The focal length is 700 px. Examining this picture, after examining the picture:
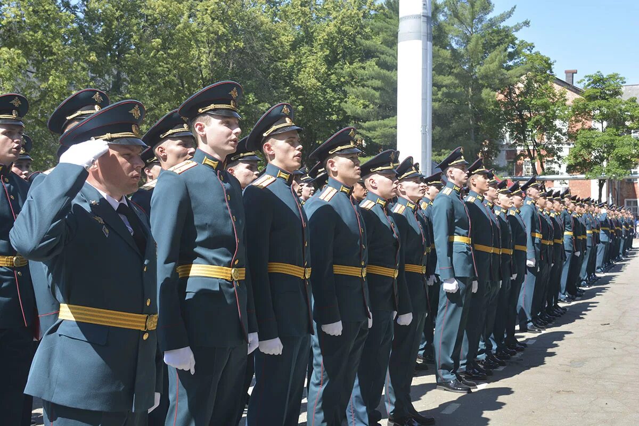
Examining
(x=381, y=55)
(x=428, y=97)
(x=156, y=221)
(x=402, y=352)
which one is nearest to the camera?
(x=156, y=221)

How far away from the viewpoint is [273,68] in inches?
1439

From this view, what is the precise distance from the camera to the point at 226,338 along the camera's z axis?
3.66 m

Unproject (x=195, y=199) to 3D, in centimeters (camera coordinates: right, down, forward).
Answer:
(-66, -7, 374)

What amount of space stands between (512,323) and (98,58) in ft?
74.1

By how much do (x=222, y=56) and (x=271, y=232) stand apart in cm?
3090

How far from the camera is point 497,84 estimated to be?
42625 millimetres

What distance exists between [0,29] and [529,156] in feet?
131

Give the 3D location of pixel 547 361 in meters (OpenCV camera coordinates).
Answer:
(2.94, 1.91, 9.02)

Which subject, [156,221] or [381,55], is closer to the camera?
[156,221]

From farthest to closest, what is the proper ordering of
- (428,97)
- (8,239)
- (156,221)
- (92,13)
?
(92,13)
(428,97)
(8,239)
(156,221)

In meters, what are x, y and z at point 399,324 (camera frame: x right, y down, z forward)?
(0.71, 0.99, 6.23)

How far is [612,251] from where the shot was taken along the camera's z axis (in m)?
28.0

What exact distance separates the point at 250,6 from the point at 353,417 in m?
33.3

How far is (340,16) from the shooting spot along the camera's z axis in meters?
42.8

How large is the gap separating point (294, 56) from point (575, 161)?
75.7 feet

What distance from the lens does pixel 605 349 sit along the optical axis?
9.91m

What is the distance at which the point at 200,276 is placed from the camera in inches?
145

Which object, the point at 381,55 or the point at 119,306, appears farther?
the point at 381,55

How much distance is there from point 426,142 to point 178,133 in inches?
423

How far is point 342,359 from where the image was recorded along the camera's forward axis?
500cm

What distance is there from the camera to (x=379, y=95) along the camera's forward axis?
122 ft

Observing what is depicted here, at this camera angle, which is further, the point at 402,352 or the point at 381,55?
the point at 381,55
